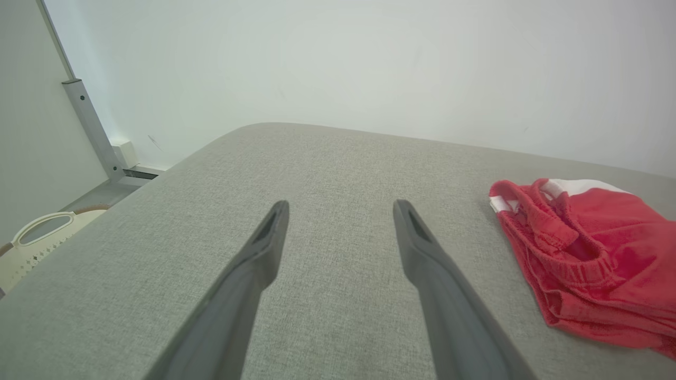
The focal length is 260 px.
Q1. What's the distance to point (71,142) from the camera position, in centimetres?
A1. About 75 centimetres from the camera.

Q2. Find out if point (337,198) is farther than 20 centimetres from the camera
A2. yes

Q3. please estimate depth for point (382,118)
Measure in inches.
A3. Depth: 25 inches.

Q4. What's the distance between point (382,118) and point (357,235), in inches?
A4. Straight line: 18 inches.

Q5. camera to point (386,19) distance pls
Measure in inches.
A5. Roughly 21 inches.

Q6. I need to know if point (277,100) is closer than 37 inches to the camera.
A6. yes

